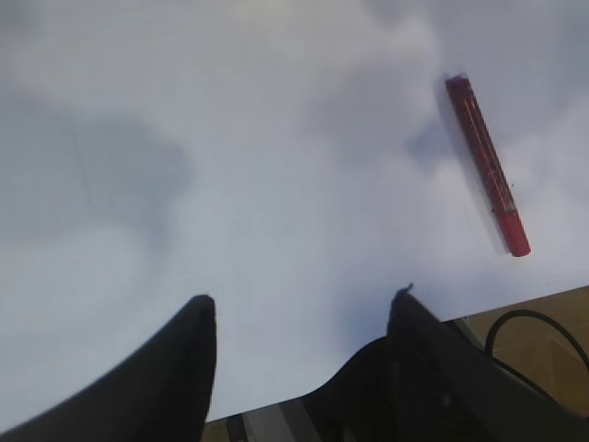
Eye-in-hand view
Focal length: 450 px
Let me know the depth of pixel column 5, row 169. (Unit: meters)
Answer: 0.252 m.
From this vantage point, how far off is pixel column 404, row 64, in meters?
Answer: 0.299 m.
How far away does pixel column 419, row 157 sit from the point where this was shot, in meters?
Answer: 0.303 m.
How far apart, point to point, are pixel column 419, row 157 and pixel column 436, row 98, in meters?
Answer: 0.041 m.
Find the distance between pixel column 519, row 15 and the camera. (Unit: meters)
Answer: 0.315 m.
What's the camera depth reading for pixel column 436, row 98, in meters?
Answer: 0.304 m.
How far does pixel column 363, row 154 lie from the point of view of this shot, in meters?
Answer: 0.295 m.
